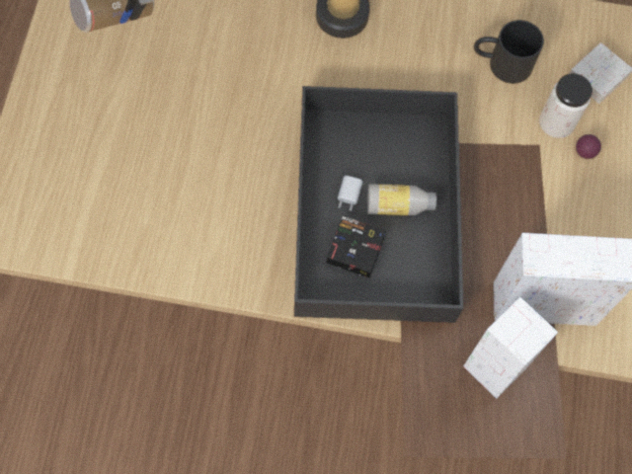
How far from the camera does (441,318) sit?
5.338 ft

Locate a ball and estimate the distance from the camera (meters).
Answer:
(588,146), 1.730 meters

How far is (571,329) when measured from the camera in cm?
165.0

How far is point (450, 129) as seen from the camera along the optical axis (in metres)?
1.746

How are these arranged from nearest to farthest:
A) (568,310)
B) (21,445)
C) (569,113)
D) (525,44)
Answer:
1. (568,310)
2. (569,113)
3. (525,44)
4. (21,445)

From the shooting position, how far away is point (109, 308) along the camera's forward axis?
7.631ft

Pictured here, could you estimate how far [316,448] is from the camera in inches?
87.53

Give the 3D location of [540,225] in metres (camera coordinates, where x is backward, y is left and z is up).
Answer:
(-1.715, -0.375, 0.019)

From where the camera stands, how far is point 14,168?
172.4cm

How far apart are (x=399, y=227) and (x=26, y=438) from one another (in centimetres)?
102.1

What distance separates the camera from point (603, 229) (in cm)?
171.7

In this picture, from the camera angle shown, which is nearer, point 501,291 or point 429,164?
point 501,291

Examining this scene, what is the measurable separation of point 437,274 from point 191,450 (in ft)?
2.686

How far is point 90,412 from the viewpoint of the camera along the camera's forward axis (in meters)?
2.237

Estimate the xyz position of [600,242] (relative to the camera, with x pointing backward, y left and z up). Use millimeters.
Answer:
(-1475, -409, -8)

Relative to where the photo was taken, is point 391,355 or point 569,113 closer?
point 569,113

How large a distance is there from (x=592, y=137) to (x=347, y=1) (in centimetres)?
47.7

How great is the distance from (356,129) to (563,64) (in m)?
0.397
